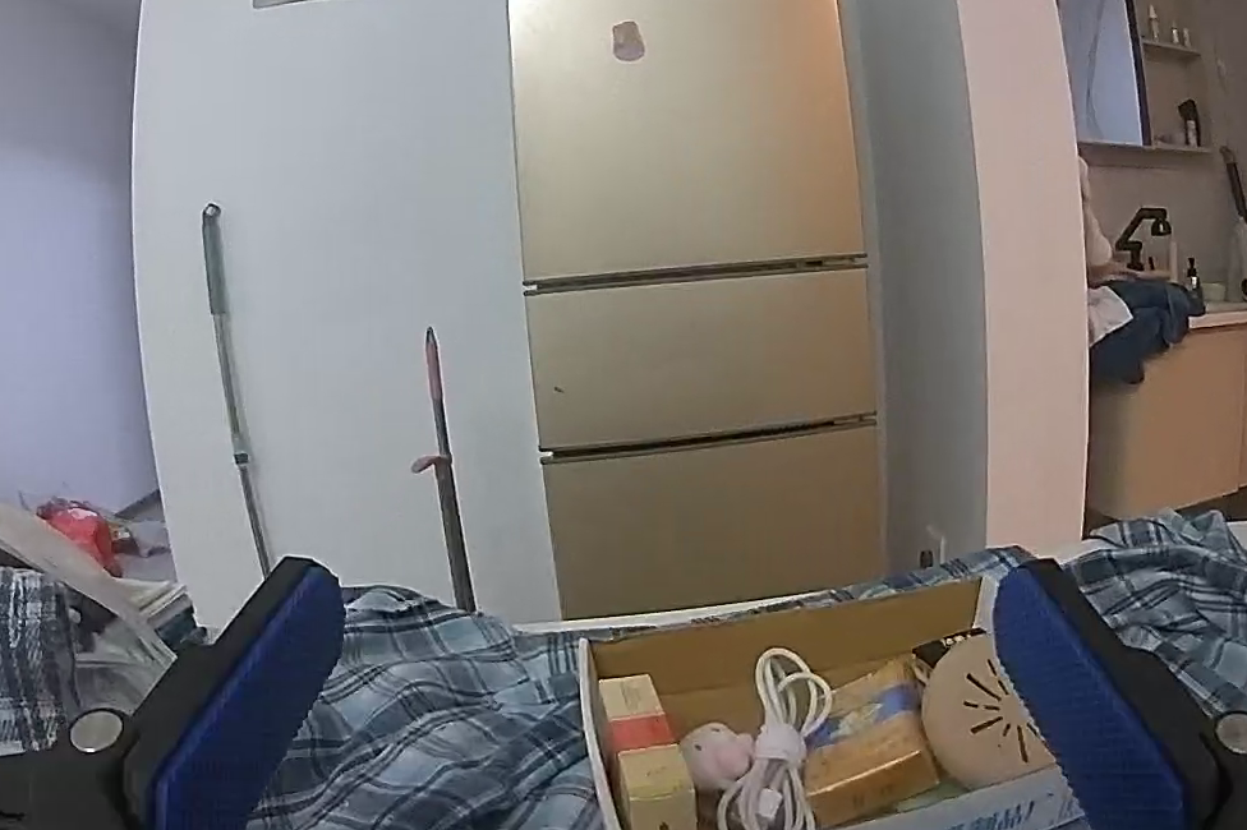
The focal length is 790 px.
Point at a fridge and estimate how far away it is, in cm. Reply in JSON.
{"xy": [695, 266], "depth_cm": 113.2}
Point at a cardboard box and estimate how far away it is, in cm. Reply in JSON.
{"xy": [703, 669], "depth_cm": 39.5}
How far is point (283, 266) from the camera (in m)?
1.518
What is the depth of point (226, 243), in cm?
149.4
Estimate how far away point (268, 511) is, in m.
1.542
